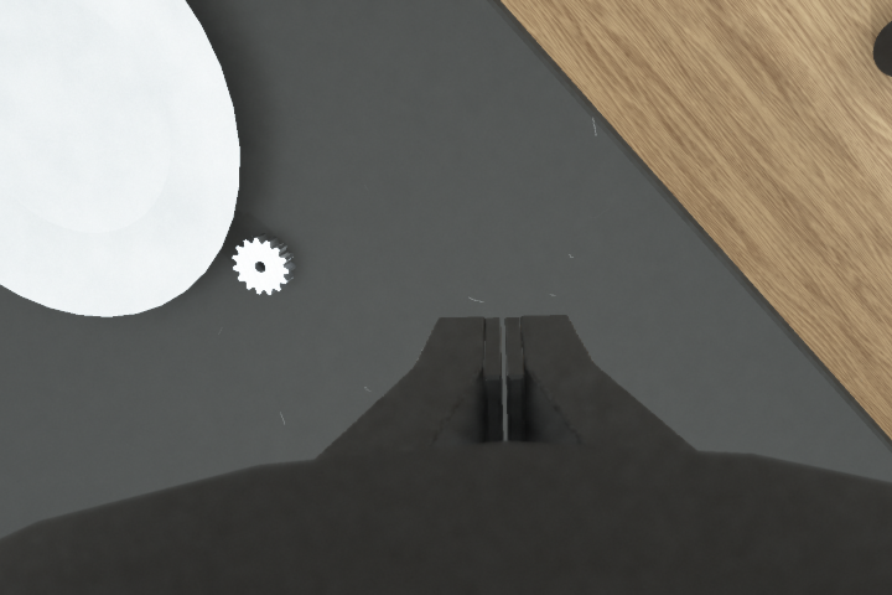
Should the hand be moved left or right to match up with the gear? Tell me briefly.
My answer: left.
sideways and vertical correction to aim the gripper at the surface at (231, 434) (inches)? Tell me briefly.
6.7 inches left and 7.3 inches down, then it's aligned.
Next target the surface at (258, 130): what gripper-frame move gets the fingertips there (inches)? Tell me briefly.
4.9 inches left, 0.2 inches up and 9.8 inches forward.
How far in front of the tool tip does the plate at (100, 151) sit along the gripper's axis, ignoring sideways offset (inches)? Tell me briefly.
Looks like 10.3 inches.
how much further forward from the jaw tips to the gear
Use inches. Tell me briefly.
9.5 inches forward.
